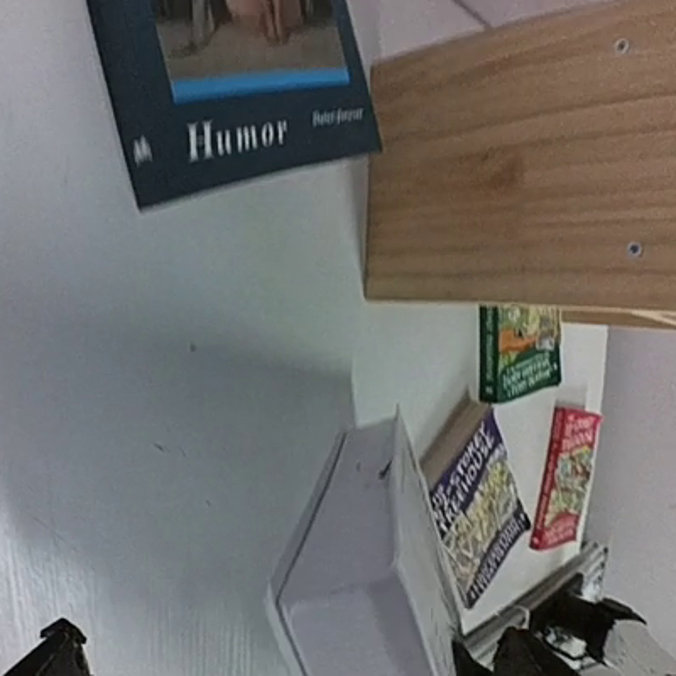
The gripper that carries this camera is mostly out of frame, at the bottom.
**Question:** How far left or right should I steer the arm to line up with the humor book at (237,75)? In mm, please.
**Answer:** left 34 mm

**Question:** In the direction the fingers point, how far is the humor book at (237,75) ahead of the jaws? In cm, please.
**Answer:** 27.9 cm

